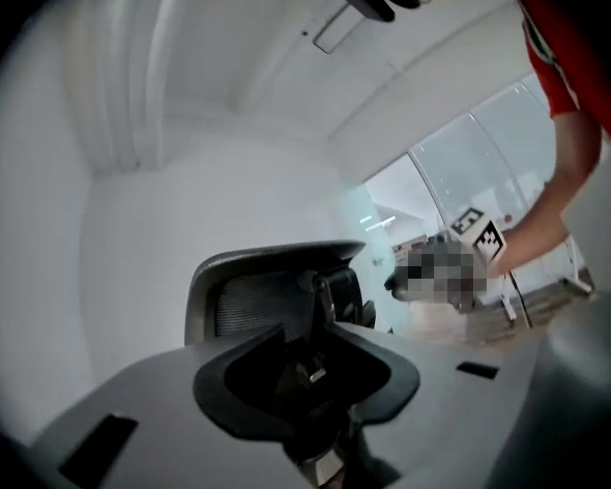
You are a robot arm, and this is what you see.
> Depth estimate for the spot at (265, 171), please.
Around 4.8 ft.
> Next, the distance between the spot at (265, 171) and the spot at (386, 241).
Around 6.6 ft.
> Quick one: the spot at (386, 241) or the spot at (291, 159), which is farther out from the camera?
The spot at (386, 241).
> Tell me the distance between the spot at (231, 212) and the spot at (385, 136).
Around 7.6 ft.
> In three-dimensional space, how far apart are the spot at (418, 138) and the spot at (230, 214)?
Around 8.1 ft.
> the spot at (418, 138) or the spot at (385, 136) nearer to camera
The spot at (418, 138).
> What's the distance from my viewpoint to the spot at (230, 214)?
Around 3.7 ft.
